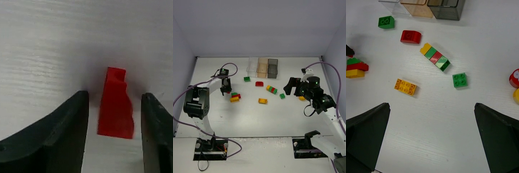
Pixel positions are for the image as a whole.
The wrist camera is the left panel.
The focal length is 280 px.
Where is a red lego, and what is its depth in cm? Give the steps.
Location: (115, 114)
Edge pixels: (114, 136), (122, 68)
Span in pixels = sqrt((122 - 114)^2 + (136 - 68)^2) = 68 px
Actual span: about 3.5 cm
Depth = focal length * actual span / span in pixels = 280 * 3.5 / 68 = 14.4 cm
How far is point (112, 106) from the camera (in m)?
0.140
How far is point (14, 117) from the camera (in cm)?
15.7
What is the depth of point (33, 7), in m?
0.132
